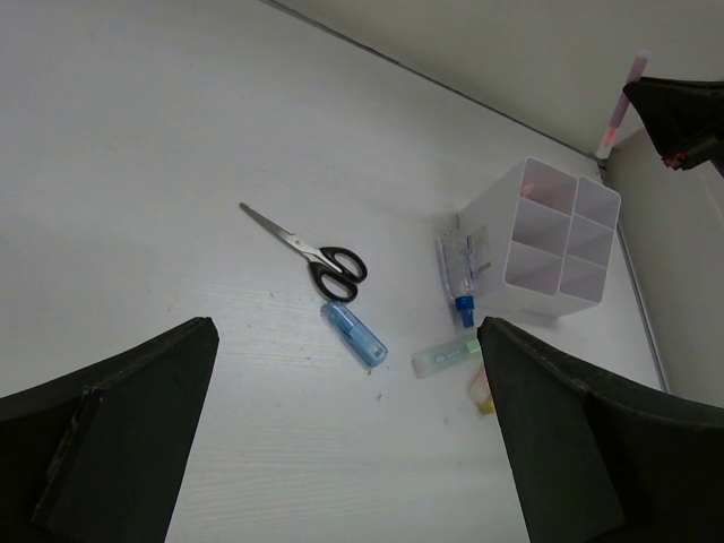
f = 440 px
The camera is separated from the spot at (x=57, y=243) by 362 mm.
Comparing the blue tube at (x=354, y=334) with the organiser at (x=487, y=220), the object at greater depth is the organiser.
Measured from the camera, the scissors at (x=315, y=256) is 481 mm away.
